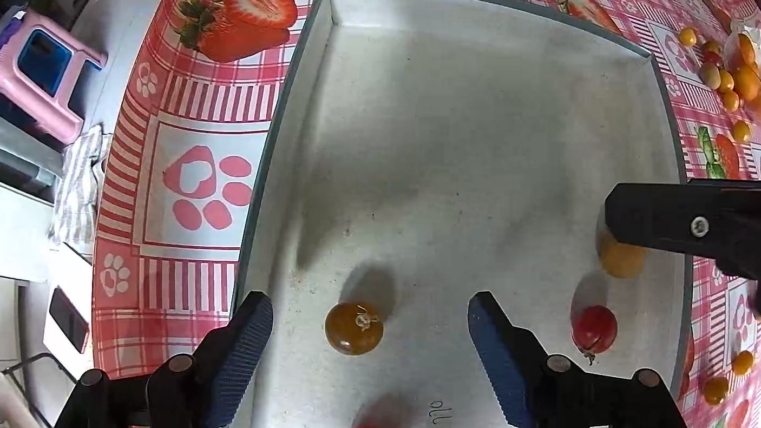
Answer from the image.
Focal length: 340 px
Shifting the brownish-orange tomato at (x=354, y=328) onto where the yellow fruit at (x=621, y=258) is means going, along the camera's axes, 0.13 metres right, 0.02 metres up and 0.01 metres forward.
Moving the shallow white tray at (x=475, y=109) over to the brownish-orange tomato at (x=354, y=328) requires a horizontal shift in the frame to the left.
Vertical direction in the photo, the shallow white tray at (x=475, y=109) to the brownish-orange tomato at (x=354, y=328): down.
